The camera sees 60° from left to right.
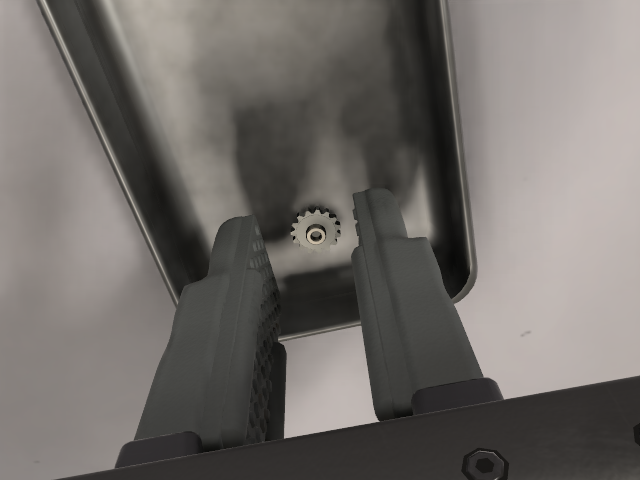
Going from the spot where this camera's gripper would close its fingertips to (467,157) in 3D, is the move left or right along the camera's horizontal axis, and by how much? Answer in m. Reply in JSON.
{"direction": "right", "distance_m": 0.045}

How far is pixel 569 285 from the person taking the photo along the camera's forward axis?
0.19m

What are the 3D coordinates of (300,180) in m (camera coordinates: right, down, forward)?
(-0.006, -0.017, 0.162)

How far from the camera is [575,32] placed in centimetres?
14.6

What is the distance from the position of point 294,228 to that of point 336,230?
0.01 meters

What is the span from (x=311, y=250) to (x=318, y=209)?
0.01 meters

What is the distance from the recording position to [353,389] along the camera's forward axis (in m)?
0.21

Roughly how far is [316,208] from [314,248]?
0.52 inches

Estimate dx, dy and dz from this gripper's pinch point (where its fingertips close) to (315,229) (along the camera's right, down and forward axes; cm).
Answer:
(0.0, -0.5, 0.9)

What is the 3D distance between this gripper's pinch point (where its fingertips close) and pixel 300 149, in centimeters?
2.8

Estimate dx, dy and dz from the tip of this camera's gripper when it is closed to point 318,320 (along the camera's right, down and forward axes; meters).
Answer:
(0.001, 0.022, 0.010)

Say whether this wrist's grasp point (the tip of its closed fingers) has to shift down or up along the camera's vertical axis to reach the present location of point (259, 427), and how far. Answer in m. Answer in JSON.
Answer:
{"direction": "down", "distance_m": 0.034}

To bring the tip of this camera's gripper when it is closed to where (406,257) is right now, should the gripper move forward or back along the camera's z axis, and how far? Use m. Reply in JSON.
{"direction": "back", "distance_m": 0.042}

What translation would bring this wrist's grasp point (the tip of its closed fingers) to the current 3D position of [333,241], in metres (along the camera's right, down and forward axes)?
(0.006, -0.001, 0.014)

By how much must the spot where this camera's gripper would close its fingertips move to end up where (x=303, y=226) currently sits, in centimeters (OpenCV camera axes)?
(-0.3, -0.6, 1.2)

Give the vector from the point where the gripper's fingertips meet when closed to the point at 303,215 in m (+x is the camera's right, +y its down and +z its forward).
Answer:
(-0.003, -0.009, 0.011)

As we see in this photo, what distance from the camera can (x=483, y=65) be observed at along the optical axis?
0.491ft

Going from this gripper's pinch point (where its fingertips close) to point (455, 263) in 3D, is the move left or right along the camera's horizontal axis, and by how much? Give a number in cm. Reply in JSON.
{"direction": "right", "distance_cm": 4.2}

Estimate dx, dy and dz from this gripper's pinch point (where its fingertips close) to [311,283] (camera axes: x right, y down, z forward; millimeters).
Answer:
(-1, 12, 24)

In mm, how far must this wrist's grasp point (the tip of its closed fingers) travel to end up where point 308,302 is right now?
26
